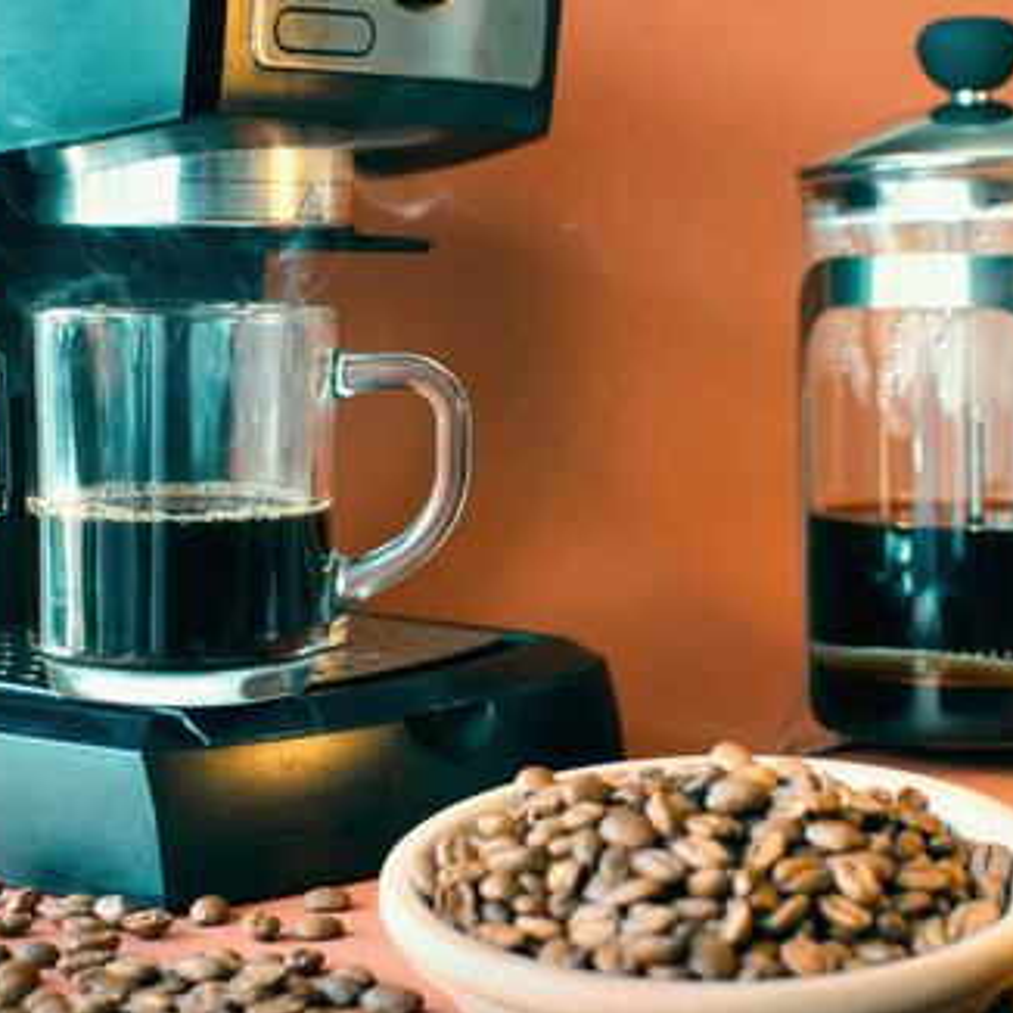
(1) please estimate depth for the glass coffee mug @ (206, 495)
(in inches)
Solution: Roughly 32.2 in.
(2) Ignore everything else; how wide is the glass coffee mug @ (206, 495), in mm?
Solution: Best guess: 116 mm.
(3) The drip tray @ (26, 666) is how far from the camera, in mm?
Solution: About 858 mm from the camera.
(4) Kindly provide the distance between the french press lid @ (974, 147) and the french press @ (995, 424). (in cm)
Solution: About 8.7 cm apart.
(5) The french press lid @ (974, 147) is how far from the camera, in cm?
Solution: 89.5 cm.
